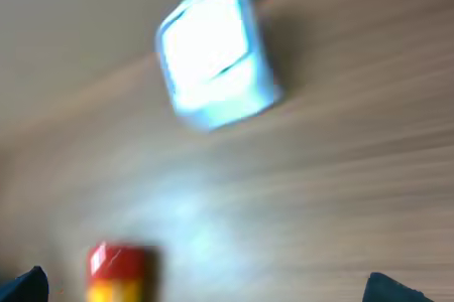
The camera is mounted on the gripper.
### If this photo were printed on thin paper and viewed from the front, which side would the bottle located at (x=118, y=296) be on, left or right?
left

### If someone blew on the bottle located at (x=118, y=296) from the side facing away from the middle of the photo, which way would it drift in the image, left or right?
right

